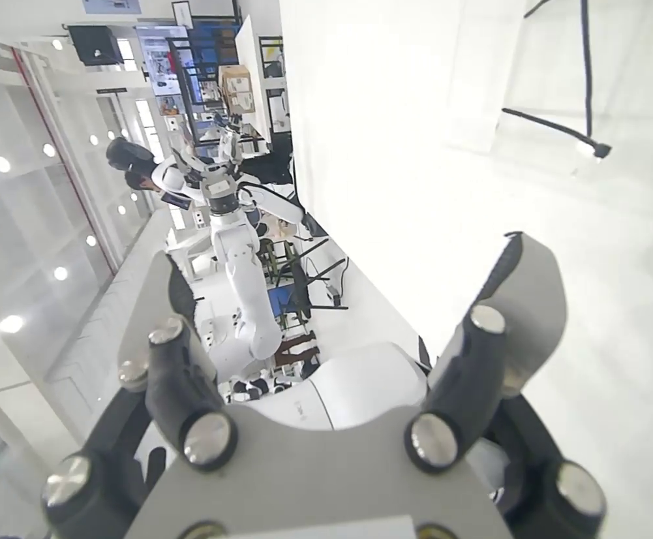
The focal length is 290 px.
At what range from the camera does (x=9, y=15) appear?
300.8 centimetres

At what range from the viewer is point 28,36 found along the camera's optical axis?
3.15m

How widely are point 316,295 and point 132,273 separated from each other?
131.65 inches

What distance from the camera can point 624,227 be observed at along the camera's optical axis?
0.13 meters

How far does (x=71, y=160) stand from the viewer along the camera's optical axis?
415.4 cm

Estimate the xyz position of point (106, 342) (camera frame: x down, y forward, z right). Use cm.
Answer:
(91.4, 423.3, -288.5)

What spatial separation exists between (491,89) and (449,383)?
20.3 centimetres

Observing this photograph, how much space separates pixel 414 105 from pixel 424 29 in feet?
0.20

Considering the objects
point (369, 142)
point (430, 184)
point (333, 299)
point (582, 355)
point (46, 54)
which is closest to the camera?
point (582, 355)

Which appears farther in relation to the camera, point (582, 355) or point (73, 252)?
point (73, 252)

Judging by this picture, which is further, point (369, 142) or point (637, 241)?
point (369, 142)

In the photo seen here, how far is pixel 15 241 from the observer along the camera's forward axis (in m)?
3.33

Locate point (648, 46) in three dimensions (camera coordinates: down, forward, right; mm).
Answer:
(-94, 102, 136)

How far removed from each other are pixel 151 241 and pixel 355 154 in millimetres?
5507

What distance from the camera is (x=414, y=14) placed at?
219 millimetres

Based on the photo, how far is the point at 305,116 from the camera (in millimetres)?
597

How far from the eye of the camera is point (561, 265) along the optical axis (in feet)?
0.54

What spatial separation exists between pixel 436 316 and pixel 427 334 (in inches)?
1.51

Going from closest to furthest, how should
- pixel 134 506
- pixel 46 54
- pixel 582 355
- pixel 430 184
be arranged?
pixel 134 506, pixel 582 355, pixel 430 184, pixel 46 54

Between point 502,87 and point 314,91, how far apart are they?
16.65 inches

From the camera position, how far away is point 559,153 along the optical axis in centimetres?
14.9

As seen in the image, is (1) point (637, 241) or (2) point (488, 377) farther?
(1) point (637, 241)

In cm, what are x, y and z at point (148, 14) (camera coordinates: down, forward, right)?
(-327.3, 348.7, -227.2)
